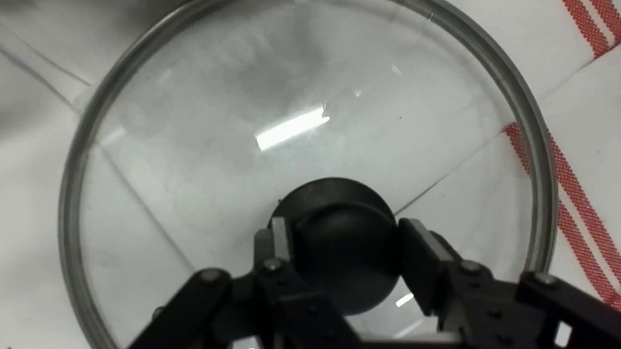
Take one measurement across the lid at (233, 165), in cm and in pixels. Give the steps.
Actual size ≈ 23.9 cm
Edges: (61, 202), (534, 101)
Size in pixels = √((534 - 61)² + (202 - 101)²) = 484 px
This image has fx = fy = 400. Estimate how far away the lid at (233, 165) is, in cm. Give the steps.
Distance from the camera = focal length · actual size / size in pixels = 400 · 23.9 / 484 = 19.8 cm
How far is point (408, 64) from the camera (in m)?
0.218
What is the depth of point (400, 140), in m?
0.221
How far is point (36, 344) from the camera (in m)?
0.208
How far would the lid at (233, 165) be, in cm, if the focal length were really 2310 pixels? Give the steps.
Distance from the camera = focal length · actual size / size in pixels = 2310 · 23.9 / 484 = 114.1 cm
